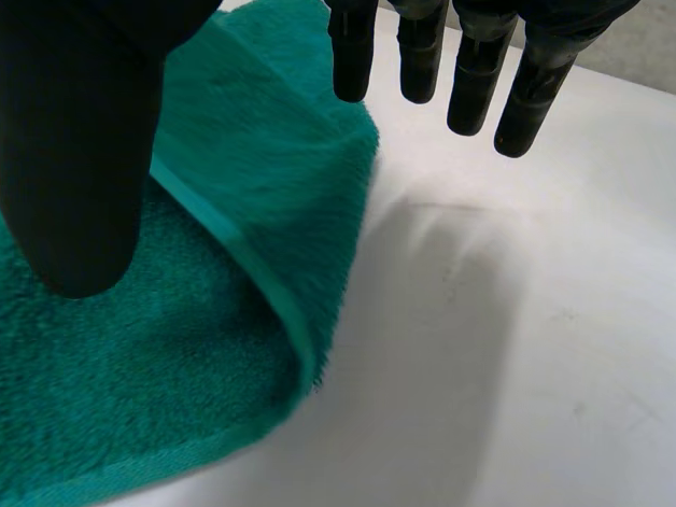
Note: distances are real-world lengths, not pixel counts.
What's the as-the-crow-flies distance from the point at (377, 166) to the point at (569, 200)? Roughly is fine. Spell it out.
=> twelve centimetres
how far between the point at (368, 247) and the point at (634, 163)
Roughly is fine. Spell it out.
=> twenty-six centimetres
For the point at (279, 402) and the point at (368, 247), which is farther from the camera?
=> the point at (368, 247)
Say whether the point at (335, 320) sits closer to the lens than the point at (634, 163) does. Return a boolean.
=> true
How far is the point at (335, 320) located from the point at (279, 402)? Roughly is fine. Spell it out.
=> four centimetres
